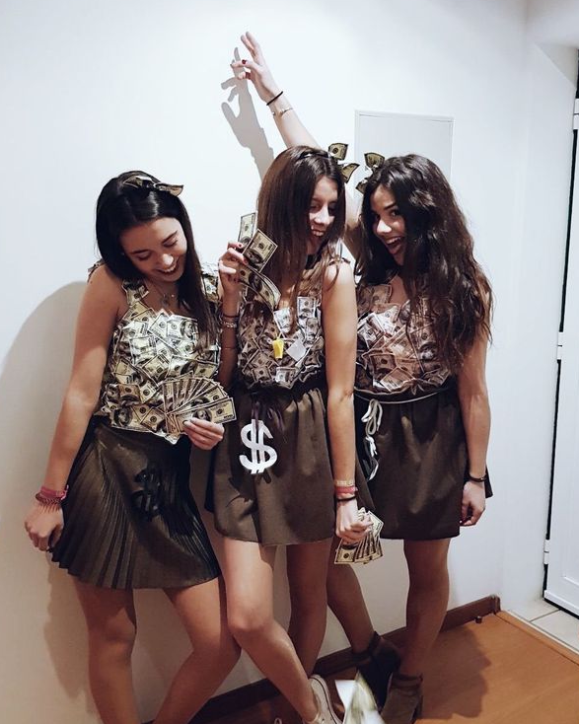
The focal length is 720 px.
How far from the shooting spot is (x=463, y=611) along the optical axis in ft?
9.15

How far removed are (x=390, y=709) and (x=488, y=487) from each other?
730mm

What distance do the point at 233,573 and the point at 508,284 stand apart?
150 cm

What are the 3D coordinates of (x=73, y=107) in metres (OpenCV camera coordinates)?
(-0.54, -0.64, 1.79)

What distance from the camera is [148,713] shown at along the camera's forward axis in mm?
2146

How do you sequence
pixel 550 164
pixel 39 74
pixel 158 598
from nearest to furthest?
pixel 39 74 → pixel 158 598 → pixel 550 164

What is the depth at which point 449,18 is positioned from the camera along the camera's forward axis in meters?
2.36

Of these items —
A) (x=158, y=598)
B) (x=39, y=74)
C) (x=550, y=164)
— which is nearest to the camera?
(x=39, y=74)

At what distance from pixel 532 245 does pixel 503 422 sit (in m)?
0.67

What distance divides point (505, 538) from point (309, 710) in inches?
47.6

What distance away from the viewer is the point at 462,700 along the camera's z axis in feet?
7.69

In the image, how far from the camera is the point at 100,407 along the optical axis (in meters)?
1.81

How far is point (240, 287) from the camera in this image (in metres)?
1.80

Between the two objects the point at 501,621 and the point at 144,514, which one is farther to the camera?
the point at 501,621

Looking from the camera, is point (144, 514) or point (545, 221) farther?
point (545, 221)

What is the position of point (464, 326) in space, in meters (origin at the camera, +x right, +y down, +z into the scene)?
(0.47, -0.10, 1.96)

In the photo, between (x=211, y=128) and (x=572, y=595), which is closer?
(x=211, y=128)

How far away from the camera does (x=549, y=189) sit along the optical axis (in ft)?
8.74

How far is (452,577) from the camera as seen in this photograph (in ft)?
8.99

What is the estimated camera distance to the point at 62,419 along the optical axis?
1735 millimetres

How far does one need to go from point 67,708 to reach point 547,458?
6.33 feet

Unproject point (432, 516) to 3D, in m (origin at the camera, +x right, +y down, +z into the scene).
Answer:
(0.40, 0.43, 2.04)

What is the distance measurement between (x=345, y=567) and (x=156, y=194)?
125cm
